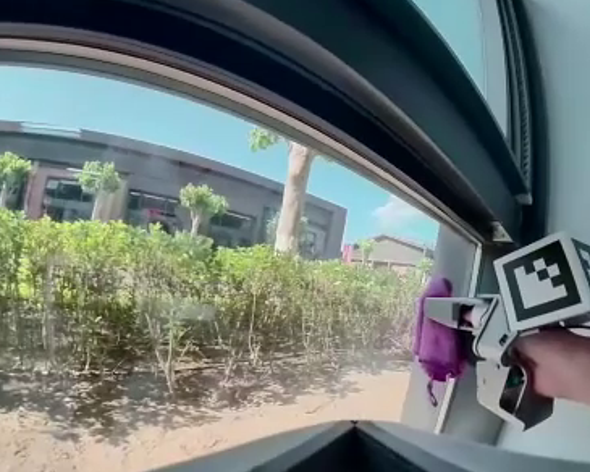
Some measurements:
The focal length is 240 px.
point (427, 160) distance from lens (mm)	269
the cloth near (440, 345) camera distance (mm)	233
d(point (434, 290), the cloth near (440, 345)) (mm)	71
nearest to cam (point (542, 256)|point (484, 285))	point (542, 256)
distance camera to point (521, 113) (mm)	347
